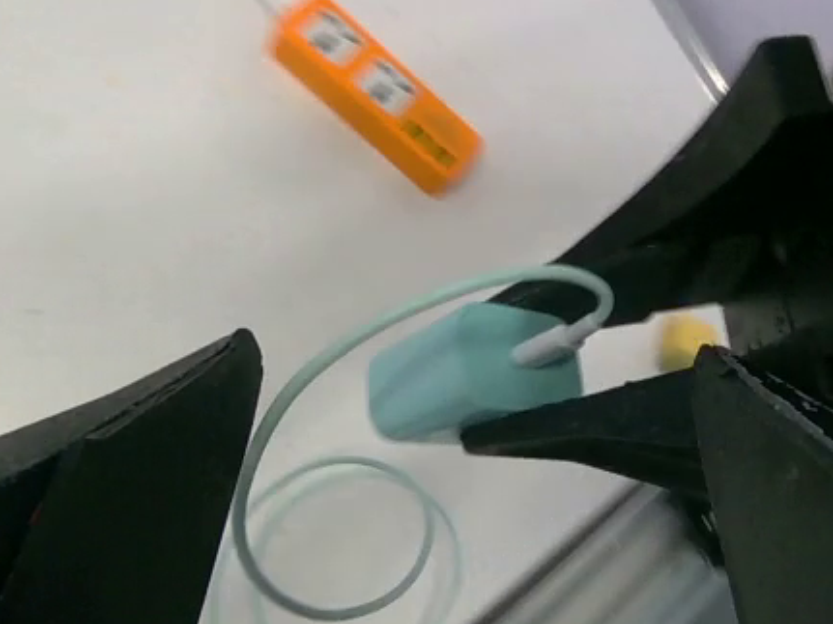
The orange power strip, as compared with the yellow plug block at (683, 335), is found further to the left in the image.
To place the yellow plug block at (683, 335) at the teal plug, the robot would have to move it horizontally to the left in the image.
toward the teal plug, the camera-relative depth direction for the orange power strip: closer
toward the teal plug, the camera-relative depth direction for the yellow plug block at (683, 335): closer
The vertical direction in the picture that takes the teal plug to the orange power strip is up.
